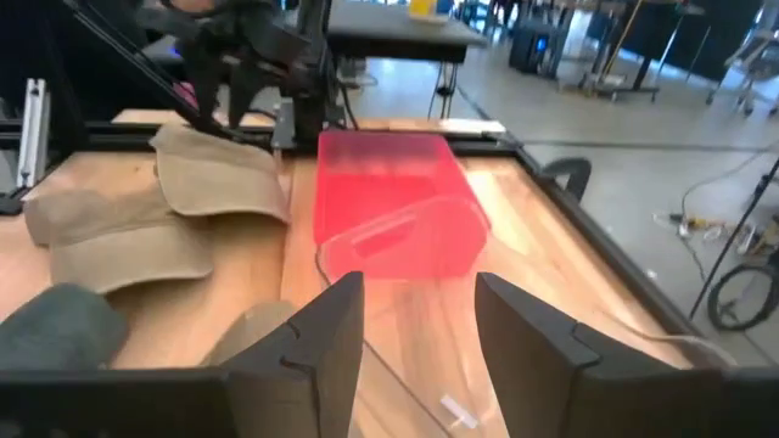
left or right of the gripper, the hat located at column 217, row 172?
Left.
Estimate the straight-line distance from the gripper tips to the brim located at column 119, row 259. A rough figure will do.
Roughly 35 centimetres.
What's the z-distance of the hat located at column 217, row 172 from the camera? A rough figure will do.
Roughly 44 centimetres.
